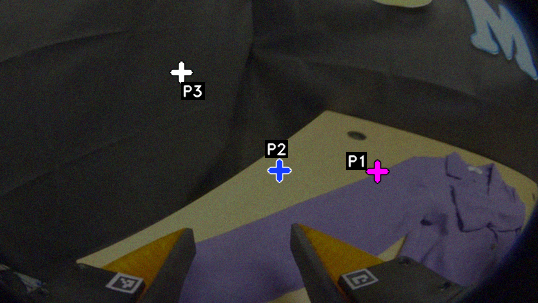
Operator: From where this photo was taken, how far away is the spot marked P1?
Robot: 387 mm
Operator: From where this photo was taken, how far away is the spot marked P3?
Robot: 686 mm
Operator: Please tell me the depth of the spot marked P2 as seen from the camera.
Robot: 387 mm
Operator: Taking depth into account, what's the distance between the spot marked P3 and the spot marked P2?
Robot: 595 mm
